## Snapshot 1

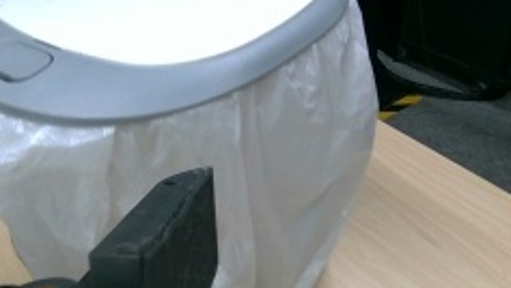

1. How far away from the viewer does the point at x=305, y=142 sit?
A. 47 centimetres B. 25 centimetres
B.
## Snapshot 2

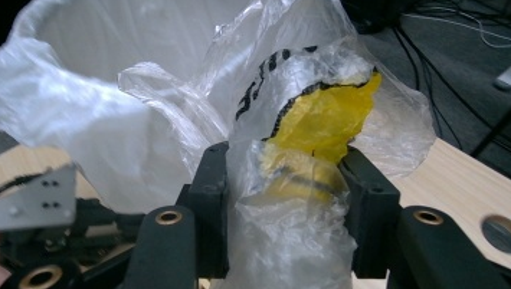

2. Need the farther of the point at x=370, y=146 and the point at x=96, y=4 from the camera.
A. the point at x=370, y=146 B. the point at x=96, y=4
B.
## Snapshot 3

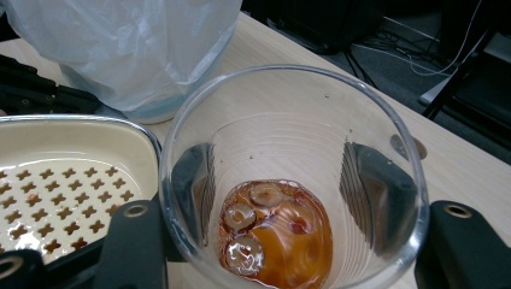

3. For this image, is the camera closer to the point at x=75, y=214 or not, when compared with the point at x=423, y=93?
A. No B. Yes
B.
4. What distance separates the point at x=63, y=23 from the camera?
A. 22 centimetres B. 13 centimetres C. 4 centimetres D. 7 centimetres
A.
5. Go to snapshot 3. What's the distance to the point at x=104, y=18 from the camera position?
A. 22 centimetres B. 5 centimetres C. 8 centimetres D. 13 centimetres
A.
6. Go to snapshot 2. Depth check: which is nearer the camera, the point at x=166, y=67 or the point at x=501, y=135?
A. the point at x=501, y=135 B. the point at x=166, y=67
B.
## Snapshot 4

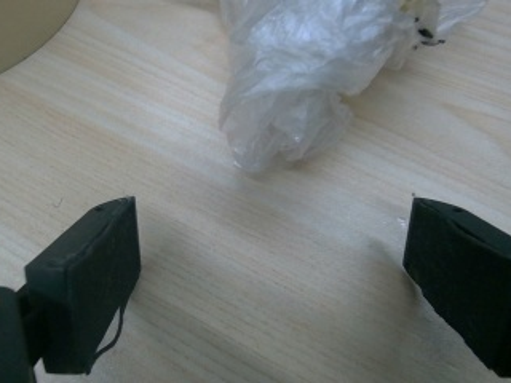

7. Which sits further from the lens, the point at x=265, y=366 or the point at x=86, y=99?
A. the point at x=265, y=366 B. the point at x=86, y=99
B.
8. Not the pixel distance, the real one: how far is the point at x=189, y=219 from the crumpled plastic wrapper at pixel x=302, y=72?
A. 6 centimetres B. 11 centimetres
A.
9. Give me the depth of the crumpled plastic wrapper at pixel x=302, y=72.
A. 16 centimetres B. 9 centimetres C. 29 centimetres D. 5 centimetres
B.
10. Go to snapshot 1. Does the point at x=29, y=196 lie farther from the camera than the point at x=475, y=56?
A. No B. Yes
A.
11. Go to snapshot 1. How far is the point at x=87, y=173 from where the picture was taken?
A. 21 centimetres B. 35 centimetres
A.
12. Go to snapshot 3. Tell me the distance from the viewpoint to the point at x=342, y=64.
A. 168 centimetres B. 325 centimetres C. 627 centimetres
A.
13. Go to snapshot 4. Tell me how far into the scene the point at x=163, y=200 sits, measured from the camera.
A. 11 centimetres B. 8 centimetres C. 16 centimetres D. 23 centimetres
A.
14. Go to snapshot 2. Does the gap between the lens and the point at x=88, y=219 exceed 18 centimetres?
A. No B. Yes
B.
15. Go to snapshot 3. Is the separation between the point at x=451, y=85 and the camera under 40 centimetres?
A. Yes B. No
B.
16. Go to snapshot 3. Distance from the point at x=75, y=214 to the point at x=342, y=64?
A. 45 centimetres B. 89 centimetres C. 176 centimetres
C.
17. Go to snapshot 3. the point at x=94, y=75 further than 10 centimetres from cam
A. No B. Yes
B.
